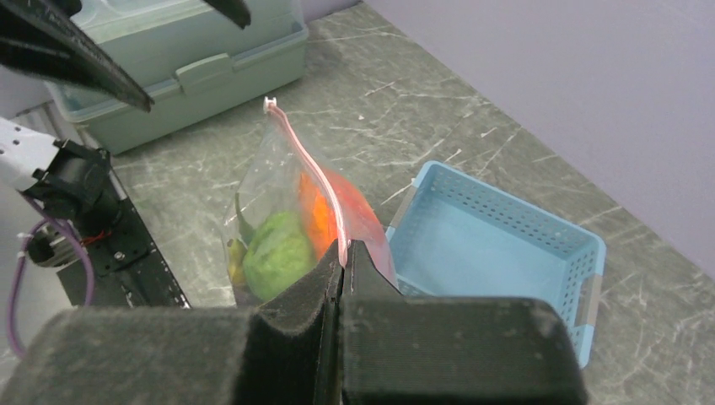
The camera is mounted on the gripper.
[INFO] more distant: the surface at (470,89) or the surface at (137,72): surface at (470,89)
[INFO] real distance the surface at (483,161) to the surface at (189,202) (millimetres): 541
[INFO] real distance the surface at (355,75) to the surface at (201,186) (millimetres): 407
